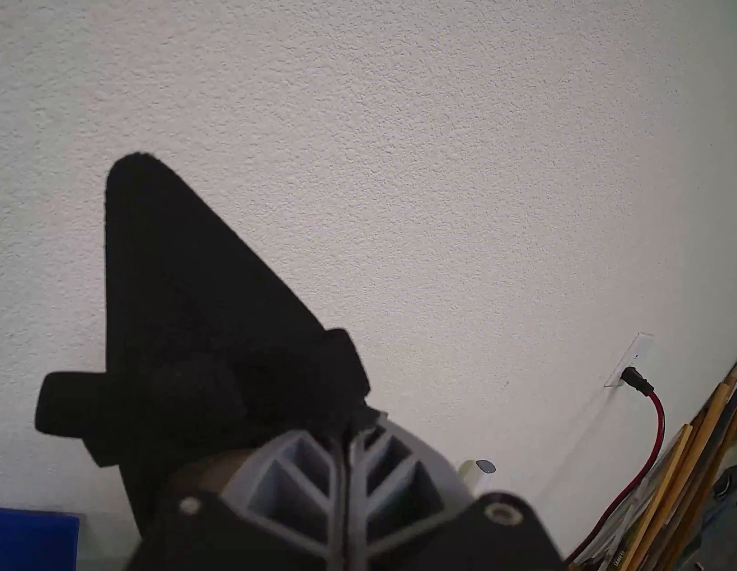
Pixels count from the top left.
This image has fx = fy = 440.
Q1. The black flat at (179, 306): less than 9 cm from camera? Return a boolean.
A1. False

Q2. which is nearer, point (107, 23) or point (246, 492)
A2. point (246, 492)

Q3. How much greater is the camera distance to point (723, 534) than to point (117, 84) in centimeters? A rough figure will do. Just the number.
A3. 121

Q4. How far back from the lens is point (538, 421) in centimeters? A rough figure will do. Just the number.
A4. 69

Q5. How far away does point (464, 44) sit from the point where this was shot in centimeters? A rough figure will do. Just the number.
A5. 32

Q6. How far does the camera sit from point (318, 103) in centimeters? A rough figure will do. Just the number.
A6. 29

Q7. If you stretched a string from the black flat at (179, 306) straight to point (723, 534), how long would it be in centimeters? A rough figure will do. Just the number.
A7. 217

